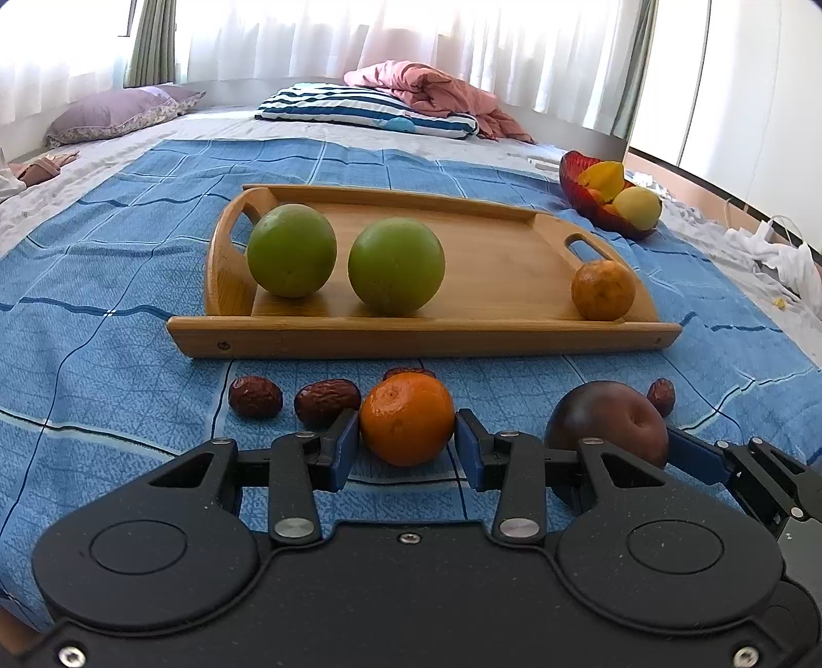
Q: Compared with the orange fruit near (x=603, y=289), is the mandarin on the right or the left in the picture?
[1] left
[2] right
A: [1]
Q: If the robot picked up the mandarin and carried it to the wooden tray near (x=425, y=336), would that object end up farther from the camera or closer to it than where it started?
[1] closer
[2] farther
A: [2]
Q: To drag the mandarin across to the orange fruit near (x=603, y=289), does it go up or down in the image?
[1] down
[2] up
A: [2]
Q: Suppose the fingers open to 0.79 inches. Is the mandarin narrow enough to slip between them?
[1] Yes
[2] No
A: [2]
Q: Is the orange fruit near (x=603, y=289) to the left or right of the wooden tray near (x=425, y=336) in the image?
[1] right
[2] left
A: [1]
